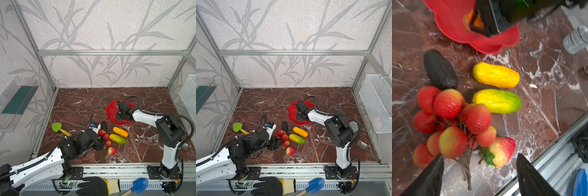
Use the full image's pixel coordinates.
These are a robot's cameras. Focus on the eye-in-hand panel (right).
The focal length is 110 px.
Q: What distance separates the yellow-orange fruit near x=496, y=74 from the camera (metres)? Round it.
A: About 0.25 m
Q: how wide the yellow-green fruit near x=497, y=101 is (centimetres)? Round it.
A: About 5 cm
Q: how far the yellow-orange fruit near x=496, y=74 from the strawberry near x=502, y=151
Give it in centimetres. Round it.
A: About 15 cm
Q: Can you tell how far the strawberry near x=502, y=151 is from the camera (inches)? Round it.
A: About 8 in
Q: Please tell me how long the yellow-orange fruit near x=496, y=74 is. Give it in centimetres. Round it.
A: About 12 cm
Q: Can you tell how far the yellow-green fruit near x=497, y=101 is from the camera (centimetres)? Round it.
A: About 22 cm
